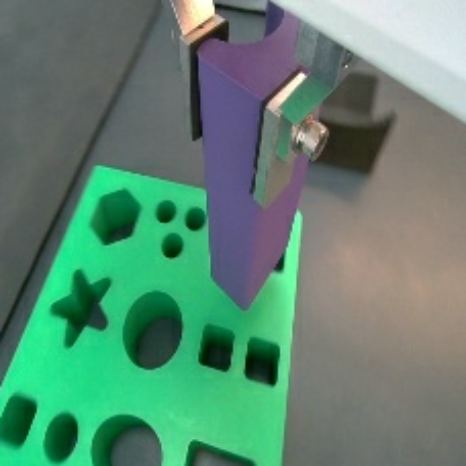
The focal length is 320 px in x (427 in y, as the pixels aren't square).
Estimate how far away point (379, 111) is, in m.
0.45
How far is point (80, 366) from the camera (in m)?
0.27
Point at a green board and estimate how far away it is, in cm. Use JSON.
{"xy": [131, 260], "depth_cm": 31.0}
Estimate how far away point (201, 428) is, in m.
0.25
